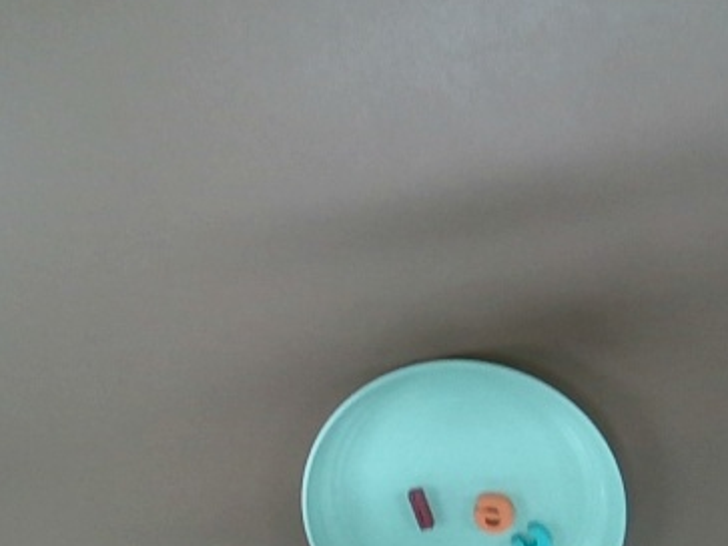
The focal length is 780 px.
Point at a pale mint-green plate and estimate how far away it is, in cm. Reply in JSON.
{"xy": [448, 428], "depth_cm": 48.2}
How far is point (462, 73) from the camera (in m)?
0.433
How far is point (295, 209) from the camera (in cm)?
46.3
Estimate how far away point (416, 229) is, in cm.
45.9
